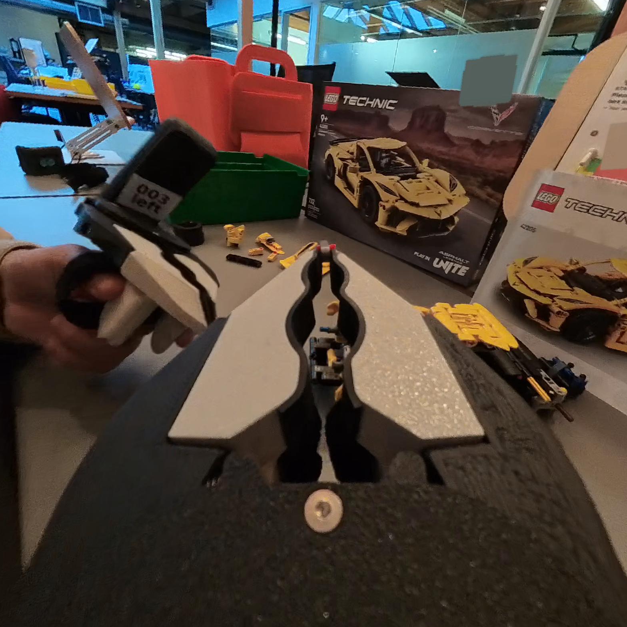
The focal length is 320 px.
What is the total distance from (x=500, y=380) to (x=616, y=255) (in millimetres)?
328

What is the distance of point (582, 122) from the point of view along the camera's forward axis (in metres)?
0.34

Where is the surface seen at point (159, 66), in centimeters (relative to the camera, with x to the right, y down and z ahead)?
(-40.4, -65.0, 81.9)

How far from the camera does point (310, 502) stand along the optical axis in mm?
54

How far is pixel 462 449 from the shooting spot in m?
0.06

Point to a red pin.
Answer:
[325,248]

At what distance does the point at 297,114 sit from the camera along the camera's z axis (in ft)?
2.65

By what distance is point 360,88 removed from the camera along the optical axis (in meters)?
0.52

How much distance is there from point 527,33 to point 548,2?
0.33m

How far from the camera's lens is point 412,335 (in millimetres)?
88

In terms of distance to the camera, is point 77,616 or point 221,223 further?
point 221,223

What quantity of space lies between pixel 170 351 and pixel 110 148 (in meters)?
1.14

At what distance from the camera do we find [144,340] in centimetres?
31.9

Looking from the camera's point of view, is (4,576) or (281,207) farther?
(281,207)

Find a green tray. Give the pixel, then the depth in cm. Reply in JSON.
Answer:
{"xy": [244, 184], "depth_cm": 58.6}

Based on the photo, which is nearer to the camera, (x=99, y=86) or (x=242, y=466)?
(x=242, y=466)

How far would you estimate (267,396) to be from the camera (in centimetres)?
7.4

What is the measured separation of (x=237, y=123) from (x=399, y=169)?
1.421 feet

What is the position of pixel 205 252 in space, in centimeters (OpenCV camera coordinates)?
(-16.5, -9.6, 49.9)
